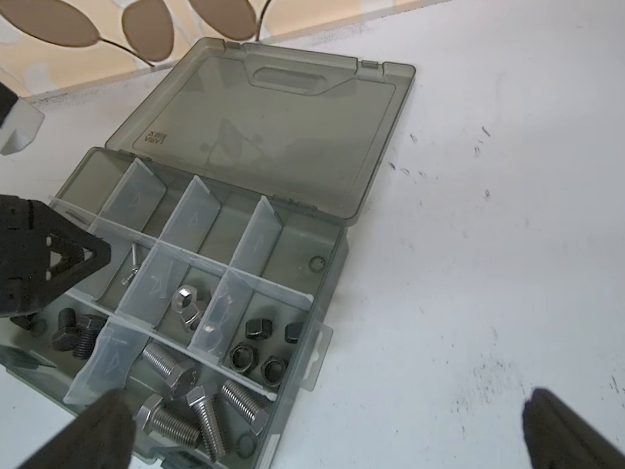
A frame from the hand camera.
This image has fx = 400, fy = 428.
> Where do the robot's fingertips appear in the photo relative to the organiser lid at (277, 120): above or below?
Below.
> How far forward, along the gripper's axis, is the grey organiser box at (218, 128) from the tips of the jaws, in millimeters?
Around 375 mm.
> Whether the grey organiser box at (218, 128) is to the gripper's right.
No.
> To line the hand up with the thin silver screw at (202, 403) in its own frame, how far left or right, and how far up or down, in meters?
Left 0.093 m, down 0.187 m.
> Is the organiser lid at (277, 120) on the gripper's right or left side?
Left.
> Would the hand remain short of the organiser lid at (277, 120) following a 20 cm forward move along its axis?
Yes.
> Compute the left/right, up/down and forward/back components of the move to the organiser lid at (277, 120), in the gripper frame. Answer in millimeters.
Left 53 mm, down 53 mm, forward 371 mm.
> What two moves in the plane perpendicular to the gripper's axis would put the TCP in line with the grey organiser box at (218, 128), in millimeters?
Left 122 mm, down 63 mm.
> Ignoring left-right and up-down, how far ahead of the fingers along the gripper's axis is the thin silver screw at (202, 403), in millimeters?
Around 139 mm.
